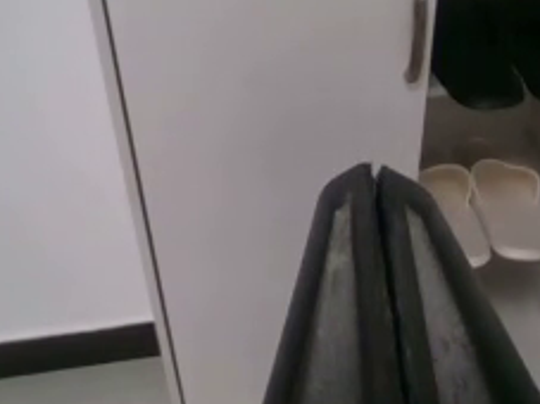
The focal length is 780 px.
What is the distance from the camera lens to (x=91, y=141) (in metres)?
0.927

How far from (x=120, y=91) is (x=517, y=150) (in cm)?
60.6

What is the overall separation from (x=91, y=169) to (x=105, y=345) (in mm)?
308

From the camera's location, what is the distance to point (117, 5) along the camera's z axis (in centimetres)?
53.2

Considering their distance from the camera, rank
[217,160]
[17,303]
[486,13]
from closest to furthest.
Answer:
[217,160], [486,13], [17,303]

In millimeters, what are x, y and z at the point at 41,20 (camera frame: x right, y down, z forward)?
(-235, -188, 827)

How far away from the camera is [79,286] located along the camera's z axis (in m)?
1.069

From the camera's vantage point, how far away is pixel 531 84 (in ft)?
2.304

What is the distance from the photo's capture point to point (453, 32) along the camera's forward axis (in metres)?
0.752

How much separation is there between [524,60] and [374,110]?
0.194 metres

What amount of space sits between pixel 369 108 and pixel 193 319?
267mm

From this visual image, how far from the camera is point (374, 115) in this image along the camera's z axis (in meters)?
0.633

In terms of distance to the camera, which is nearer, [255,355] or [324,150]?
[324,150]

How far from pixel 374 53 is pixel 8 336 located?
739 mm

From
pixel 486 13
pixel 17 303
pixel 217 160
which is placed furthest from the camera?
pixel 17 303

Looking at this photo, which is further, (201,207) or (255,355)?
(255,355)

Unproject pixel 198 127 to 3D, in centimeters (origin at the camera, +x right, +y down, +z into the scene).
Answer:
(-5.4, -5.7, 60.5)

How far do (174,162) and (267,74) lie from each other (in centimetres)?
10.3

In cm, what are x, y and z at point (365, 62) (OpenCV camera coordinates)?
(7.4, -10.7, 60.0)

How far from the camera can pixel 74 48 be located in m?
0.850

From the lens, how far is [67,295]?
1075 millimetres

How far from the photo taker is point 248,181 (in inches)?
25.58

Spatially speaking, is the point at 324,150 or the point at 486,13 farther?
the point at 486,13
